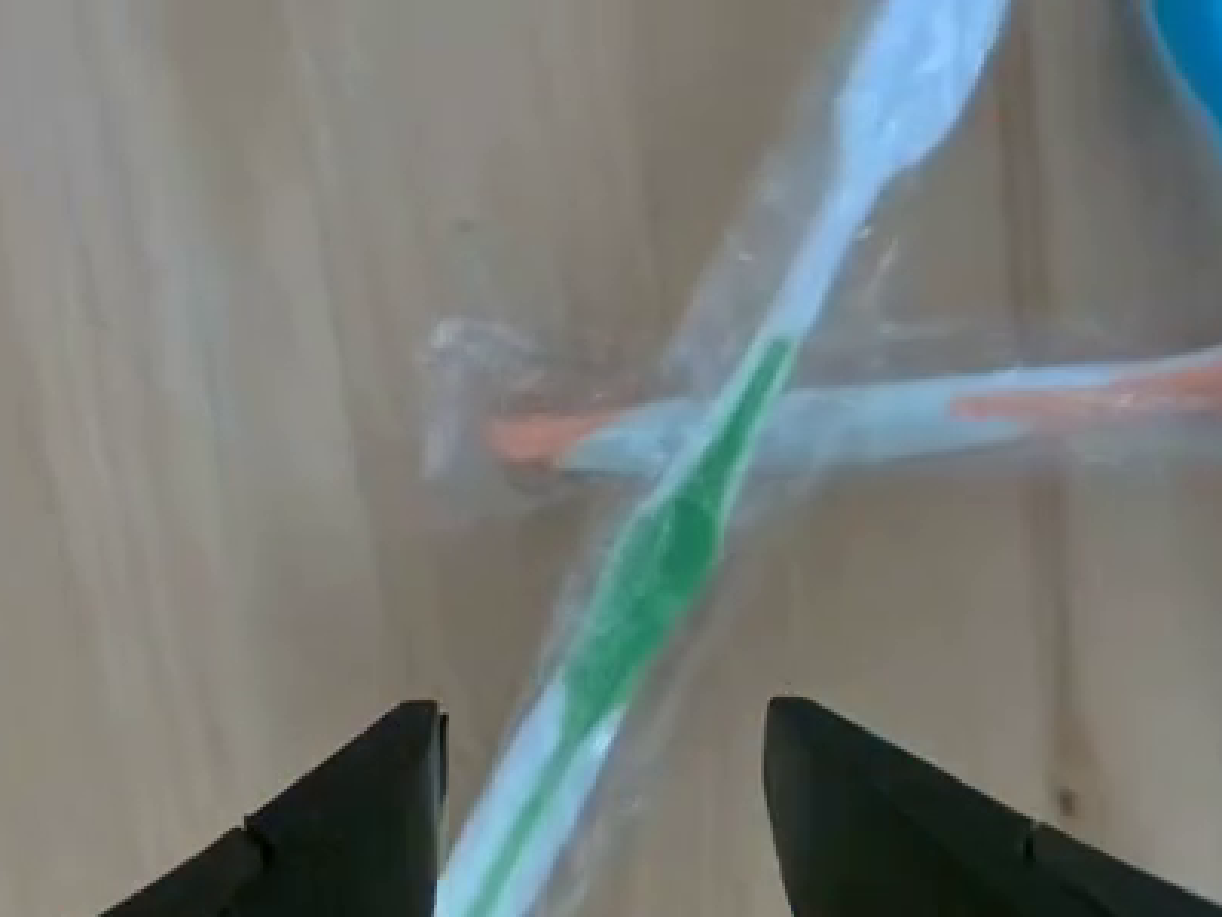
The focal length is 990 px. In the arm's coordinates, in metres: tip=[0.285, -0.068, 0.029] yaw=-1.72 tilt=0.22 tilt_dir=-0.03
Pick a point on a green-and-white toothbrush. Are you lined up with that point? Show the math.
Green-and-white toothbrush: pixel (667, 567)
Spot straight below the gripper: (583, 658)
Error right in the image ≈ 0.012 m
Error up in the image ≈ 0.013 m
Image right, in the arm's axes = (cos(yaw), sin(yaw)) = (cos(-1.72), sin(-1.72)) = (-0.149, -0.989)
Image up, in the arm's axes = (-sin(yaw), cos(yaw)) = (0.989, -0.149)
Move = error right · image right + error up · image up = 0.012 · (-0.149, -0.989) + 0.013 · (0.989, -0.149) = (0.011, -0.014) m
Goal = tip + move = (0.285, -0.068) + (0.011, -0.014) = (0.296, -0.082) m
Distance to move = √(0.011² + (-0.014)²) = 0.018 m
Lined up (within 0.02 m)? 0.018 < 0.02, so yes
